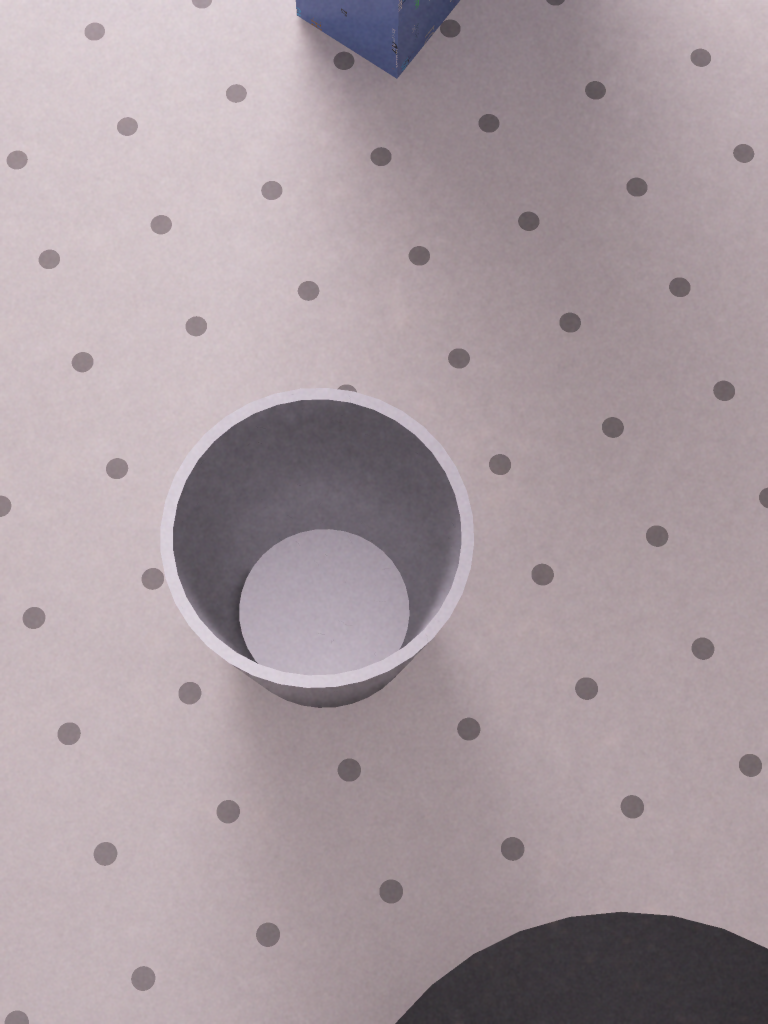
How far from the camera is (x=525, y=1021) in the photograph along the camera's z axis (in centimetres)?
26.3

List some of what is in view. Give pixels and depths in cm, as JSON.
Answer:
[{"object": "cup", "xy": [317, 542], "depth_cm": 54.6}]

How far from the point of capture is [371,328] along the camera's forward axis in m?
0.571

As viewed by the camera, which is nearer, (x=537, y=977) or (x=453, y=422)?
(x=537, y=977)

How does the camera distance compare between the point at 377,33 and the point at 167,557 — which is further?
the point at 377,33

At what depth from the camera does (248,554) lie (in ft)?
1.761

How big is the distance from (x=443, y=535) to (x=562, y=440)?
0.265 ft

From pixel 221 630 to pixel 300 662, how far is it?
0.142 ft

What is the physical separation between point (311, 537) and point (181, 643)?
1.82 inches

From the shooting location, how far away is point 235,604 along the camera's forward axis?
21.10 inches

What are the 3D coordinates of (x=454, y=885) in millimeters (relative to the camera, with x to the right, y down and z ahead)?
(19, 99, 522)

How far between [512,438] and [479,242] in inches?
2.44

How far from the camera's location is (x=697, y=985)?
267 mm

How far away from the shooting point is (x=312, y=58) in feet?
1.960

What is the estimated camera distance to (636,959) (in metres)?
0.273

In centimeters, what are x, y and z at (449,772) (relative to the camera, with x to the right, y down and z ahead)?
(1.8, 7.0, 53.1)

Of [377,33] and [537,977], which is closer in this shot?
[537,977]

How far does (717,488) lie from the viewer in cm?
55.6
